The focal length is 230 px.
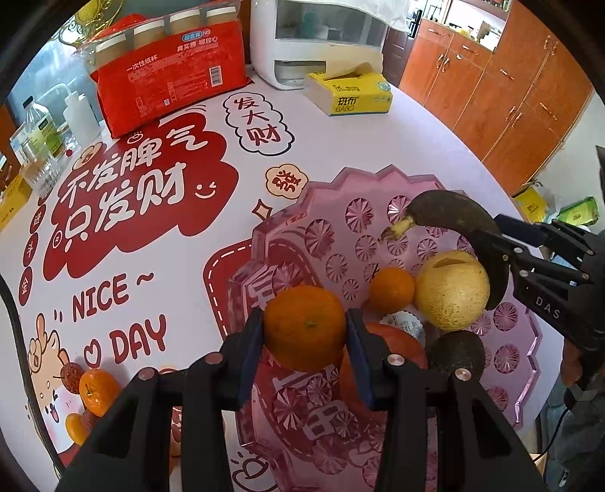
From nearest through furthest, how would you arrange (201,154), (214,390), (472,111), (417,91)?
1. (214,390)
2. (201,154)
3. (472,111)
4. (417,91)

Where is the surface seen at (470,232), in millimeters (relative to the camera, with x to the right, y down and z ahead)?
(149, -21, 164)

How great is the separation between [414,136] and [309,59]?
0.766ft

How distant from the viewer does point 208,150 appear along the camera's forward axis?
27.4 centimetres

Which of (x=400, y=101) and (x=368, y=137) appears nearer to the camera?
(x=368, y=137)

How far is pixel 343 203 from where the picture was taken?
0.589 ft

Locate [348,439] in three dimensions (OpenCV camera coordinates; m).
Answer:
(0.040, 0.151, 0.146)

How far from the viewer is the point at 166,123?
30.6 centimetres

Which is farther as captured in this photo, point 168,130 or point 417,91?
point 417,91

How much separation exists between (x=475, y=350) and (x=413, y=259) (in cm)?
10.6

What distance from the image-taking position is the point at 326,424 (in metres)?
0.15

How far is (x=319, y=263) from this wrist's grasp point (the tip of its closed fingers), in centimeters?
5.8

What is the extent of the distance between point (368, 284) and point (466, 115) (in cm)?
184.8

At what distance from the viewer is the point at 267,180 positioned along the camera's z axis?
0.26 meters

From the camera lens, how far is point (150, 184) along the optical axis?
9.53 inches

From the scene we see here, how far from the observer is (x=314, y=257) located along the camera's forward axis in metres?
0.17

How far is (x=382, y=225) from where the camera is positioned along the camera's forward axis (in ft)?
0.65

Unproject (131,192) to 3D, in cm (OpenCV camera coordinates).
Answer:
(-22.0, -8.3, 23.5)

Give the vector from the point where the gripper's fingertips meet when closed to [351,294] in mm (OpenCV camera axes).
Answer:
(44, -2, 64)

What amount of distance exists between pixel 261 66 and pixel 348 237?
0.40 meters

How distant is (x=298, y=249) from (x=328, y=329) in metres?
0.07

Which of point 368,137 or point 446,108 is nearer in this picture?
point 368,137

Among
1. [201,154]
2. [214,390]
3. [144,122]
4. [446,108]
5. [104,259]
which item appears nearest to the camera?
[214,390]

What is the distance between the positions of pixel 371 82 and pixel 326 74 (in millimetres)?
82

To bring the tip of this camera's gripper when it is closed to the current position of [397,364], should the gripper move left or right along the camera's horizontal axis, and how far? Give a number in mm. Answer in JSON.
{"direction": "right", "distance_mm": 34}

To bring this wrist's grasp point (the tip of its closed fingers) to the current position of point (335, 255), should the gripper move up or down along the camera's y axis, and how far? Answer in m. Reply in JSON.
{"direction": "up", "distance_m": 0.036}

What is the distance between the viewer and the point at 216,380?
67 millimetres
